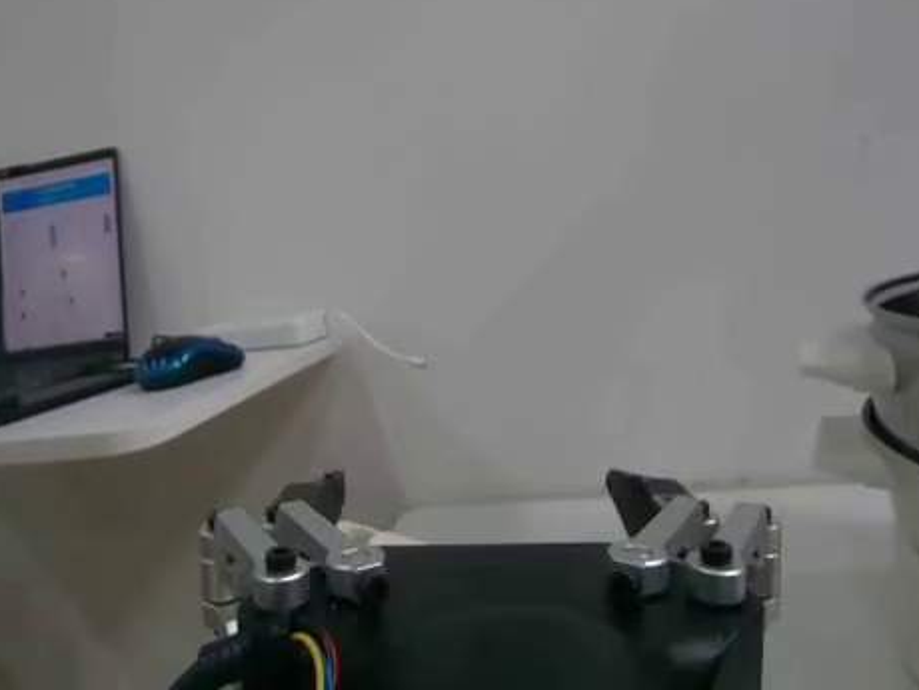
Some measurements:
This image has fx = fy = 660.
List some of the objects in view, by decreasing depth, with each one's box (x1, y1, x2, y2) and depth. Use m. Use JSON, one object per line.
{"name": "white power strip", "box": [202, 310, 330, 350], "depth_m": 0.651}
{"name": "blue computer mouse", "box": [134, 336, 246, 390], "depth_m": 0.520}

